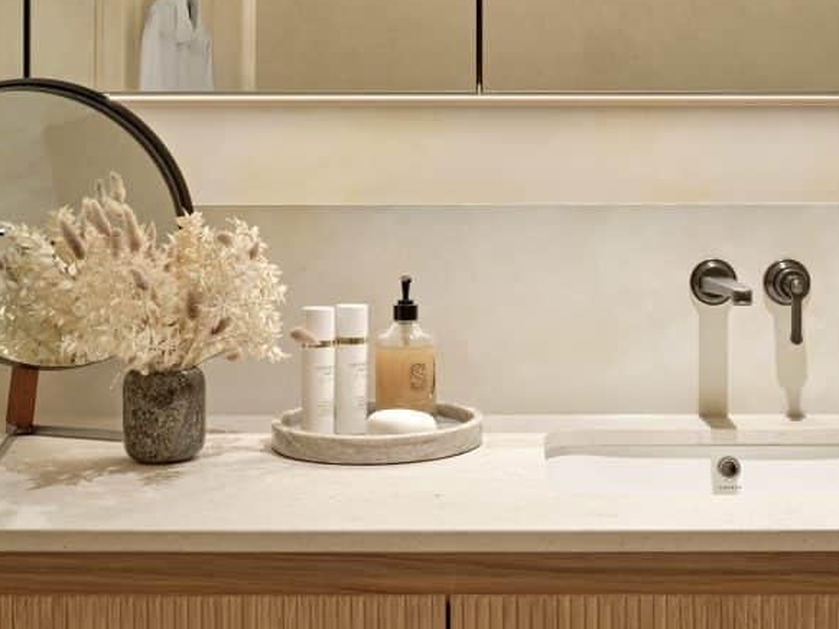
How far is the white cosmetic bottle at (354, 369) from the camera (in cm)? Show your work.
Edges: (352, 303), (352, 434)
True size ≈ 15.8 cm
Apparent size = 434 - 303 = 131 px
Focal length ≈ 980 px
Depth = focal length × true size / apparent size = 980 × 15.8 / 131 = 118.2 cm
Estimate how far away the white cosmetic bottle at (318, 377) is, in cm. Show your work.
Edges: (318, 305), (317, 433)
True size ≈ 15.4 cm
Apparent size = √((318 - 317)² + (433 - 305)²) = 128 px
Depth = focal length × true size / apparent size = 980 × 15.4 / 128 = 117.9 cm
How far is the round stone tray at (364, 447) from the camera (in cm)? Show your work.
Edges: (270, 442), (483, 433)
True size ≈ 24.5 cm
Apparent size = √((483 - 270)² + (442 - 433)²) = 213 px
Depth = focal length × true size / apparent size = 980 × 24.5 / 213 = 112.7 cm
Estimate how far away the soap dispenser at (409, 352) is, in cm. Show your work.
Edges: (406, 275), (406, 409)
True size ≈ 17.0 cm
Apparent size = 409 - 275 = 134 px
Depth = focal length × true size / apparent size = 980 × 17.0 / 134 = 124.3 cm
